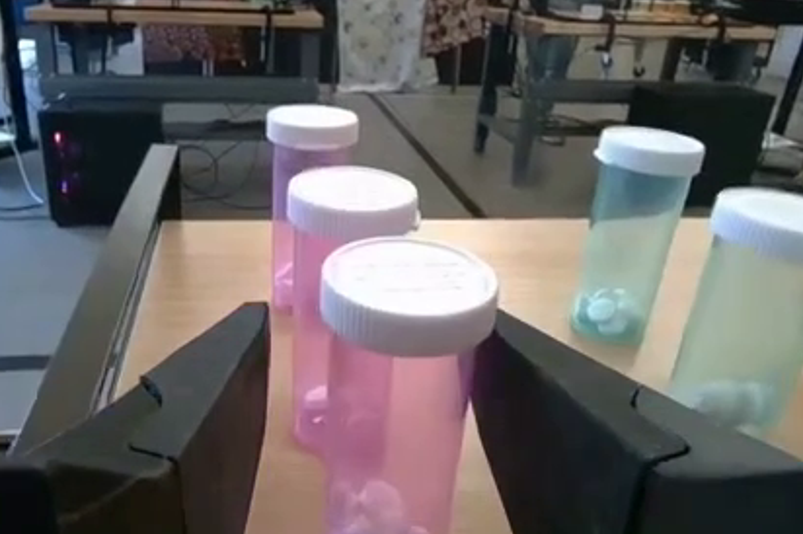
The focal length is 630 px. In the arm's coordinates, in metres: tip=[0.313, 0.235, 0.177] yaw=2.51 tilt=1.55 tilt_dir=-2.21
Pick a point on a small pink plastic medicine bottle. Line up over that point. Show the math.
Small pink plastic medicine bottle: at (406, 396)
Going straight down, the gripper lands at: (379, 335)
Gap right in the picture ≈ 0.001 m
Gap up in the picture ≈ -0.022 m
Picture right, in the arm's axes = (cos(yaw), sin(yaw)) = (cos(2.51), sin(2.51)) = (-0.807, 0.590)
Picture up, in the arm's axes = (-sin(yaw), cos(yaw)) = (-0.590, -0.807)
Move = gap right * picture right + gap up * picture up = 0.001 * (-0.807, 0.590) + (-0.022) * (-0.590, -0.807) = (0.012, 0.018) m
Goal = tip + move = (0.313, 0.235) + (0.012, 0.018) = (0.325, 0.253) m
Length of the move = sqrt(0.012^2 + 0.018^2) = 0.022 m
Lined up before the move (within 0.02 m)? 0.022 >= 0.02, so no
